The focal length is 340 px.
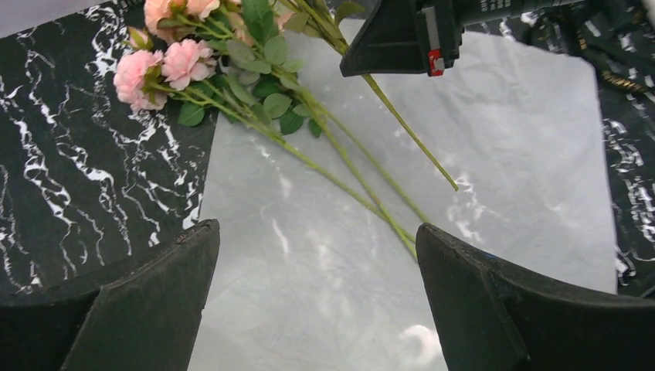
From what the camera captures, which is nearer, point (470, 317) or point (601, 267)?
point (470, 317)

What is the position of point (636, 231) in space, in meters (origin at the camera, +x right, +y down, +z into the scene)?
(0.464, 0.063, 0.486)

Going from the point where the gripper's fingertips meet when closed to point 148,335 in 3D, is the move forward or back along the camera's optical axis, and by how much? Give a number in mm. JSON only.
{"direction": "back", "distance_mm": 60}

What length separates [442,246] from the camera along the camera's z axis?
118 mm

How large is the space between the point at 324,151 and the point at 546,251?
1.124 feet

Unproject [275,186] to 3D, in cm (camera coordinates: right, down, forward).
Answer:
(-6.1, -0.3, 44.4)

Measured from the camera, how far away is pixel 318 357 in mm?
410

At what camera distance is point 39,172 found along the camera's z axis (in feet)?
1.369

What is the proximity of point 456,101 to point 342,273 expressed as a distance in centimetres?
30.2

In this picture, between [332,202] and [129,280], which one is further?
[332,202]

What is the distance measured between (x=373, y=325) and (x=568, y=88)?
474 millimetres

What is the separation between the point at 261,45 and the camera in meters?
0.435

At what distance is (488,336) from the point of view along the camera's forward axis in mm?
86

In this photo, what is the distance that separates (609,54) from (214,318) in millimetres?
722

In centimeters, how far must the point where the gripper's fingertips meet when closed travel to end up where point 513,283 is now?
8.5

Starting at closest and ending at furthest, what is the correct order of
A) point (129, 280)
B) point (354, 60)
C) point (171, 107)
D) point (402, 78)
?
point (129, 280), point (354, 60), point (171, 107), point (402, 78)

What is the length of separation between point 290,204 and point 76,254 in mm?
269

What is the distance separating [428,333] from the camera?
426mm

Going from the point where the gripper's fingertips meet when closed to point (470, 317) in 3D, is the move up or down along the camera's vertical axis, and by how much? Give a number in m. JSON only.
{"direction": "down", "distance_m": 0.020}

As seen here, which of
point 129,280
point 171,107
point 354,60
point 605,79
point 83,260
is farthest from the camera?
point 605,79

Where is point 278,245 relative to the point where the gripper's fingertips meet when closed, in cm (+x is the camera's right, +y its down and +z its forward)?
(-5.3, 5.5, 28.1)

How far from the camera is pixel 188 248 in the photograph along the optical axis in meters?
0.115

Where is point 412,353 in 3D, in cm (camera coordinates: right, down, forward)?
(11.6, 20.9, 42.0)

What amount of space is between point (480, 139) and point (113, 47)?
0.538 meters

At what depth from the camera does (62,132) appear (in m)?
0.430

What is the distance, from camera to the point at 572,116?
1.678 ft

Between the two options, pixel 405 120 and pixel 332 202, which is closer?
pixel 332 202
